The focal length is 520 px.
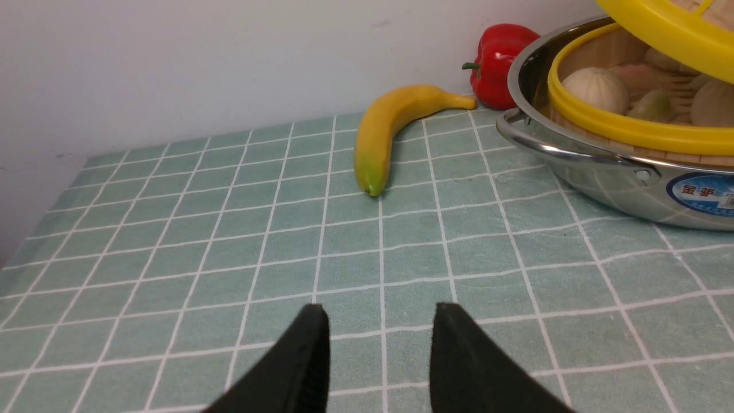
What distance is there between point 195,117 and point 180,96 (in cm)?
2.7

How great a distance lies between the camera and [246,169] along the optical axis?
49.4 cm

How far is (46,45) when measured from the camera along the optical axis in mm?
492

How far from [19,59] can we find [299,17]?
27.3cm

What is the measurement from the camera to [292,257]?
381 mm

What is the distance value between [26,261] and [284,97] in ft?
0.91

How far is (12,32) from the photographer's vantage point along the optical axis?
0.48m

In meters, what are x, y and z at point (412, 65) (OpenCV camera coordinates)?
(0.044, -0.151, 0.530)

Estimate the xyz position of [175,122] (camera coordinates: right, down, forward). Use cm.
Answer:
(-20.6, -9.6, 55.1)

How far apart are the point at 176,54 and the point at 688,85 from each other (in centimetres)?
45.5

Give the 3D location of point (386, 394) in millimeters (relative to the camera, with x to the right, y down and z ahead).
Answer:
(9, 98, 280)

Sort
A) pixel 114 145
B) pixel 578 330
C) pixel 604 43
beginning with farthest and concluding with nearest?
pixel 114 145 > pixel 604 43 > pixel 578 330

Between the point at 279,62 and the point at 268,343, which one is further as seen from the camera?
the point at 279,62

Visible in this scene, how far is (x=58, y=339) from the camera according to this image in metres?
0.35

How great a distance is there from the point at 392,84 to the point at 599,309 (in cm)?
32.4

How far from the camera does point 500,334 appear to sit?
0.986 feet

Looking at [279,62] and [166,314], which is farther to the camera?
[279,62]

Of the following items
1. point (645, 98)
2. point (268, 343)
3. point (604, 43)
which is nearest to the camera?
point (268, 343)

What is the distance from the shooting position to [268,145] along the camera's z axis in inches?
20.72

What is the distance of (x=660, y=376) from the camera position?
0.27m

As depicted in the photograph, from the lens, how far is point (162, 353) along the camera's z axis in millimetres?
327

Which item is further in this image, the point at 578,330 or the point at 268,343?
the point at 268,343

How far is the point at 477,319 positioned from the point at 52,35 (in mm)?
464
